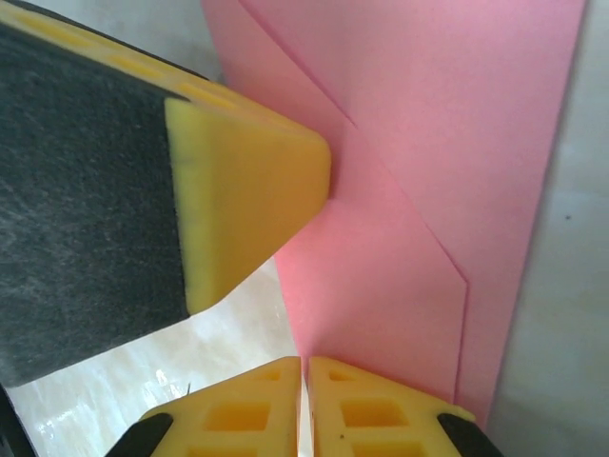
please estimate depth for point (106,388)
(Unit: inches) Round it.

The camera is 7 inches from point (106,388).

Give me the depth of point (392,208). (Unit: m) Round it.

Point (392,208) sits about 0.08 metres away.

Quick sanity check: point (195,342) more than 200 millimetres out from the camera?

no

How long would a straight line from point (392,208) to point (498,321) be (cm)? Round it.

Around 3 centimetres, point to point.

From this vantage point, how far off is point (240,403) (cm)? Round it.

It's about 7 centimetres away.

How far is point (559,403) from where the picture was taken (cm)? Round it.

Around 6 centimetres.

